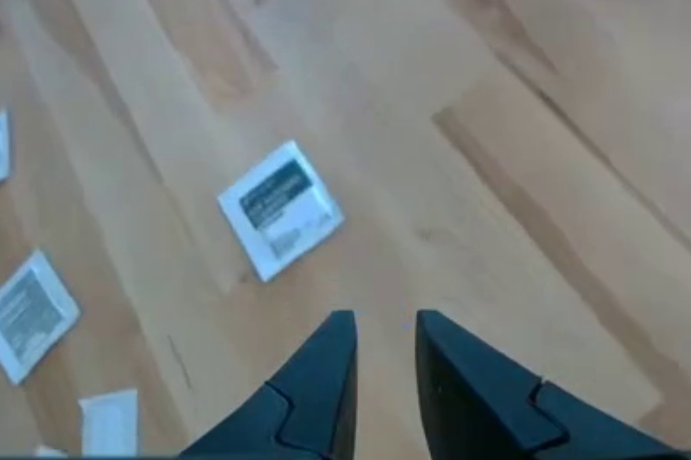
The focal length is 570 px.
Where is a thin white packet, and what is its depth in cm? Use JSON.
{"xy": [111, 407], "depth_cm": 27.6}
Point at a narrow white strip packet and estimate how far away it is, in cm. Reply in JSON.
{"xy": [278, 205], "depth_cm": 28.0}
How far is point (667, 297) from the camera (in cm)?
21.5
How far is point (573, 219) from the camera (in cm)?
23.5
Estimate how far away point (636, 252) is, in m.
0.22
